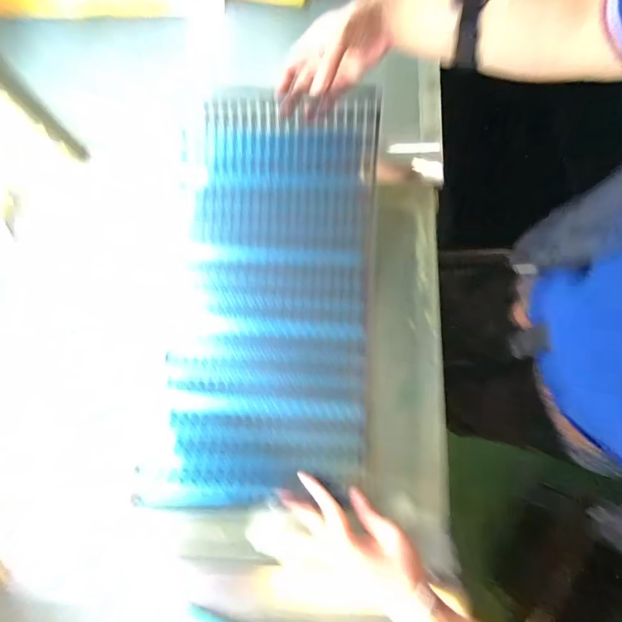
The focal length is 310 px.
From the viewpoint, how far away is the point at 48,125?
1.241 feet

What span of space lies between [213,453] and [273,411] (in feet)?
0.257

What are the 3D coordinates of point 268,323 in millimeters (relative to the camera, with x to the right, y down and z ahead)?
(-53, 15, 387)

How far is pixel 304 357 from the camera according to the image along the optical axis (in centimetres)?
38.1

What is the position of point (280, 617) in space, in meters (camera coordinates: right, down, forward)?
(-0.031, 0.316, 0.321)

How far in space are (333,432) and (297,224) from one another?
10.16 inches

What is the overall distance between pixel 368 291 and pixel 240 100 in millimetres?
287

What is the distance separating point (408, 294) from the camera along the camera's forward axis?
0.397 meters

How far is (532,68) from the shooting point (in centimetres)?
30.1

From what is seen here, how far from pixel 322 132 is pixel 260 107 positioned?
0.086m

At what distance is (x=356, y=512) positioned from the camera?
32.9 cm

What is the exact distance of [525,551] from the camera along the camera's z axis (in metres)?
0.958

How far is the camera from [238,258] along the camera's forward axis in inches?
15.80

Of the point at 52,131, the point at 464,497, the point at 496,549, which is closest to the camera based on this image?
the point at 52,131

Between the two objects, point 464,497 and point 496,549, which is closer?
point 496,549

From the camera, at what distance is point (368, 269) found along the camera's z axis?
0.397 m

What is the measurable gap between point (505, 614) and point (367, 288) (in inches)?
41.57

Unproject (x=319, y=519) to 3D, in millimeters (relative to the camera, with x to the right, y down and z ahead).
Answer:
(9, 218, 326)

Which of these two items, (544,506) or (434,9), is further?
(544,506)

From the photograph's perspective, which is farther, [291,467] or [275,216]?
[275,216]

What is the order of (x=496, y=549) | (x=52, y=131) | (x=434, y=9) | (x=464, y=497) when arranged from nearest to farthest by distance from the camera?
(x=434, y=9)
(x=52, y=131)
(x=496, y=549)
(x=464, y=497)

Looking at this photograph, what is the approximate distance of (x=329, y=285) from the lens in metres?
0.397

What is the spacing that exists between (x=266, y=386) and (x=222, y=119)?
343mm
